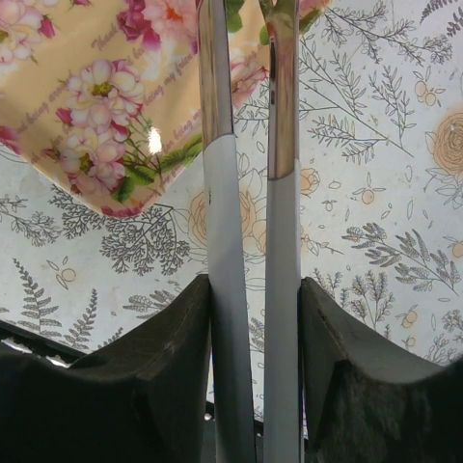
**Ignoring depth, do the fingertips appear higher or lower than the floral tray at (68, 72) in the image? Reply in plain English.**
The fingertips are lower in the image.

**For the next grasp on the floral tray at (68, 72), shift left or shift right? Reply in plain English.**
Relative to my fingers, the floral tray at (68, 72) is on my left.

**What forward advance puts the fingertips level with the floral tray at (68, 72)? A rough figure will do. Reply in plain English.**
Projected onto the approach axis, the distance from the fingertips to the floral tray at (68, 72) comes to 11 cm.

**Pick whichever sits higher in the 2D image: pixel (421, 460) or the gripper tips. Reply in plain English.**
The gripper tips are higher in the 2D image.

